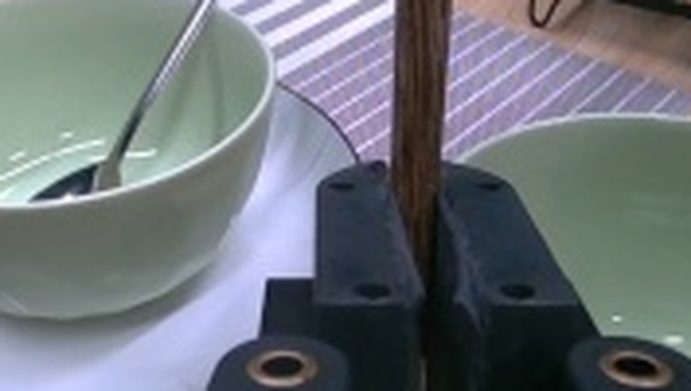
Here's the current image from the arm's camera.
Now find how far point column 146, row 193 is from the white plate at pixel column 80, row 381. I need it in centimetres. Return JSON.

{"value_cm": 7.0}

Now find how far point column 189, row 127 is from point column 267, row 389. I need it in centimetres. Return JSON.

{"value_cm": 23.2}

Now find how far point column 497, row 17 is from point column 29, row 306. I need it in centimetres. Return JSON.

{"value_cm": 28.5}

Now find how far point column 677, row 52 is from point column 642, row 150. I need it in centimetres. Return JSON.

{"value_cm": 22.4}

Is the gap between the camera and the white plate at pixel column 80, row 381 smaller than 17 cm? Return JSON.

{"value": false}

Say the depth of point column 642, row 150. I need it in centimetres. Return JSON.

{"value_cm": 20.5}

